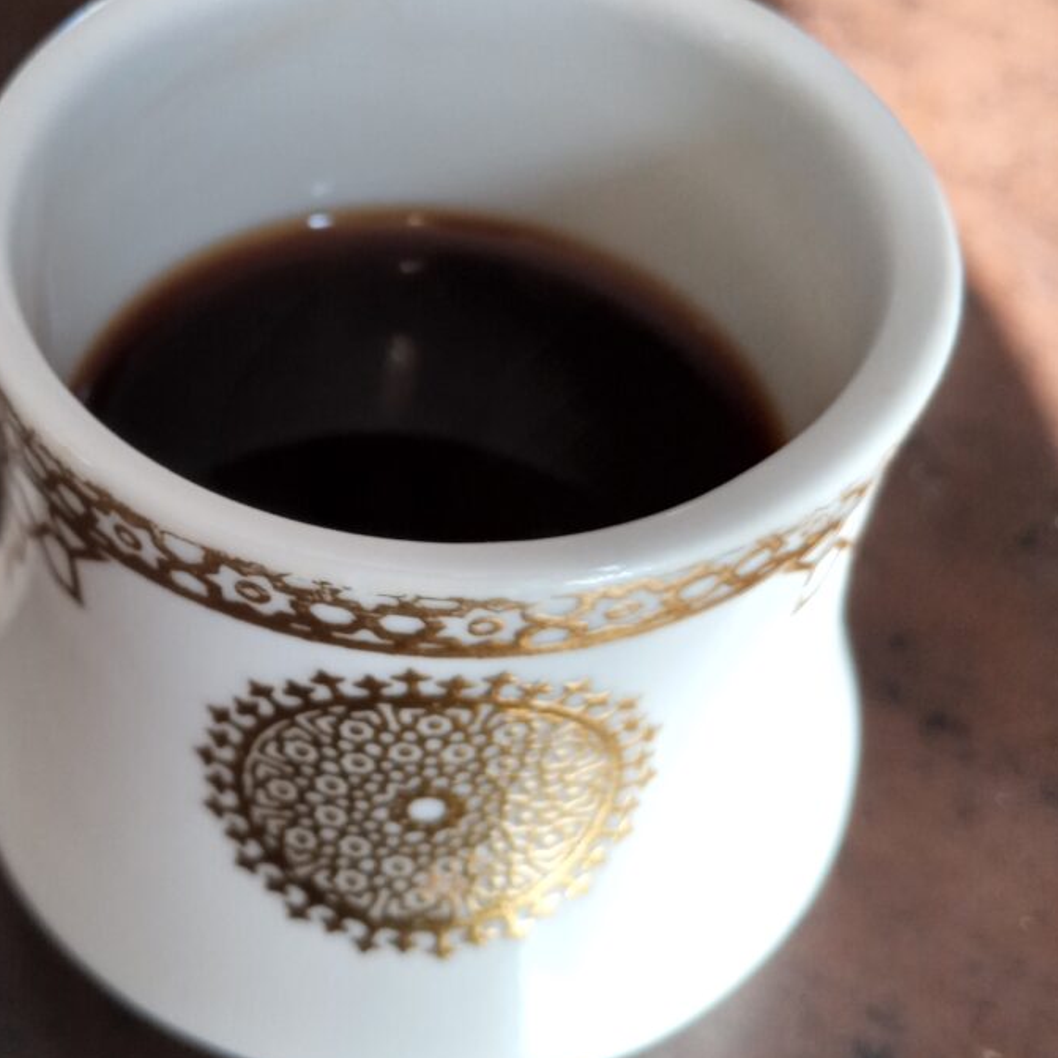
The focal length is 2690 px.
Operator: Before I go further, how long is the black coffee?
Robot: 6.5 centimeters
Operator: Which one is deeper in the image, the black coffee or the mug rim?
Robot: The black coffee
